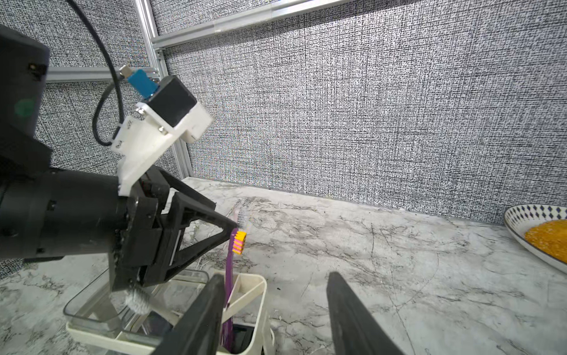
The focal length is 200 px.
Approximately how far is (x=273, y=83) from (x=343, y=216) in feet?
1.31

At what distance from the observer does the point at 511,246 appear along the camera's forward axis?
1.288ft

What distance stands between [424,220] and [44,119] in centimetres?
98.4

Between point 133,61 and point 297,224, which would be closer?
point 297,224

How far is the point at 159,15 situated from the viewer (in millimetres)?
665

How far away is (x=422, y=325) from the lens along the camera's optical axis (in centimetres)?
28.6

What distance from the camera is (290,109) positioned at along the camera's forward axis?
58.1cm

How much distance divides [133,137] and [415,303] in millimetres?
434

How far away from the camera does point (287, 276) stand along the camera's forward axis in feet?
1.27

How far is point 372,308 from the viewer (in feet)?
1.03

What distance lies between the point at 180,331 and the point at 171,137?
132 mm

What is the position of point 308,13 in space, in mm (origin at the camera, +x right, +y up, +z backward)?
(78, 356, -475)

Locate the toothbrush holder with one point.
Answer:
(255, 310)

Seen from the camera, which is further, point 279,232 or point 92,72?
point 92,72

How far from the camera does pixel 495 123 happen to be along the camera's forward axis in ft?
1.28

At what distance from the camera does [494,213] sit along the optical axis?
429 millimetres

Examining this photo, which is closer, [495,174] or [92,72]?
[495,174]

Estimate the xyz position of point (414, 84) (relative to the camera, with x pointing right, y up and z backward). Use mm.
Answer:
(301, 178, -429)
